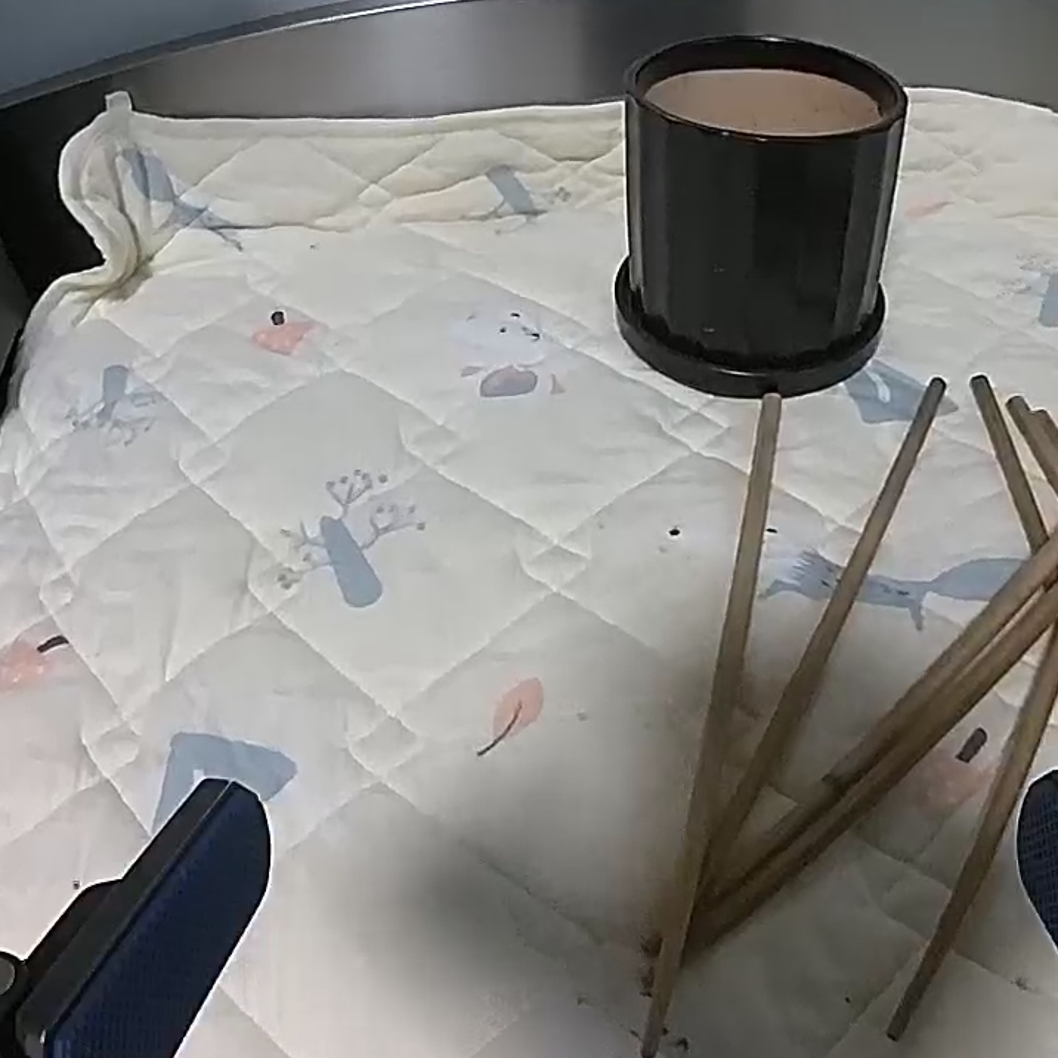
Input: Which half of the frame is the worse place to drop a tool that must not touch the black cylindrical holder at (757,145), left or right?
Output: right
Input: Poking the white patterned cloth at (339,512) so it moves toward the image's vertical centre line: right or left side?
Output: left
